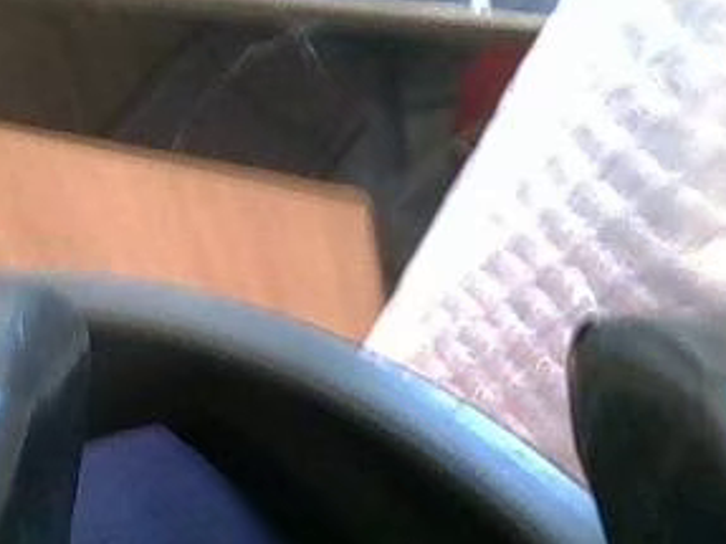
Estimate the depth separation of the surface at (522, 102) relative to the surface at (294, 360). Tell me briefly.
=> Close to 0.07m.
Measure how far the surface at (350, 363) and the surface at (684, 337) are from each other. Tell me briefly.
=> It's about 0.05m.
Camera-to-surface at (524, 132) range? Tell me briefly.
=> About 0.19m.
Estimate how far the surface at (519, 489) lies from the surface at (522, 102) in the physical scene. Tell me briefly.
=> About 0.10m, straight-line.
